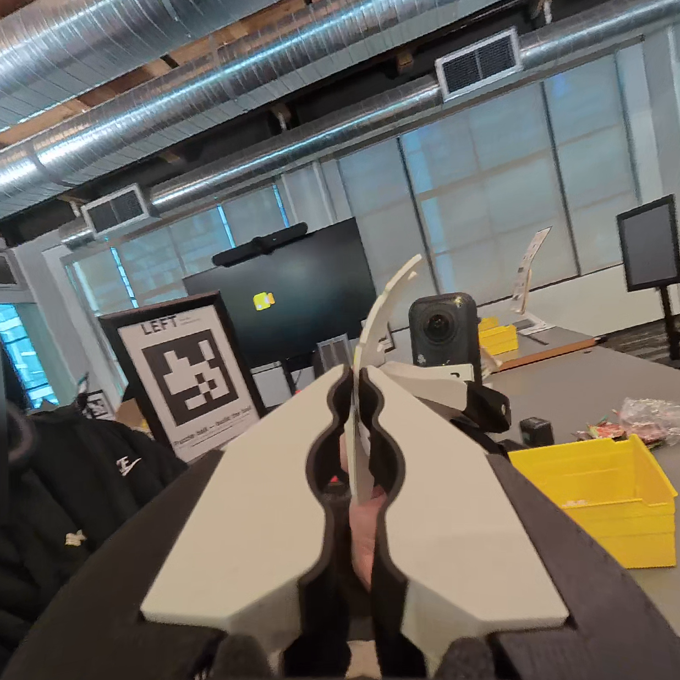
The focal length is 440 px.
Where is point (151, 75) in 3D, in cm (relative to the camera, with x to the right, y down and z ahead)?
(-148.1, -202.2, 395.7)

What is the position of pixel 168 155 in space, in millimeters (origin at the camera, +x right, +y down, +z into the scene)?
(-1732, -1795, 4940)

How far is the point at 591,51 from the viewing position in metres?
4.51

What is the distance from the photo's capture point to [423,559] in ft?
0.22

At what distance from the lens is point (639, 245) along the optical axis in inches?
70.40

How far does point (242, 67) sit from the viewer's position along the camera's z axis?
3.26 meters

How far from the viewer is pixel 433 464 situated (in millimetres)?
88

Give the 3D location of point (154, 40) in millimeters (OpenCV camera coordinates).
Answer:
(-1010, -1596, 2787)

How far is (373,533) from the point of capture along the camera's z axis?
23.5 cm

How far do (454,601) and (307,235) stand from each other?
407.6 cm

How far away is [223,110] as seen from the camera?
3511 millimetres

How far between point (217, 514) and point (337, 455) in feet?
0.12

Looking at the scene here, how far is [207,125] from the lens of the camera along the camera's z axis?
3584 millimetres

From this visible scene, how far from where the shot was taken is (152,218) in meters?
4.89
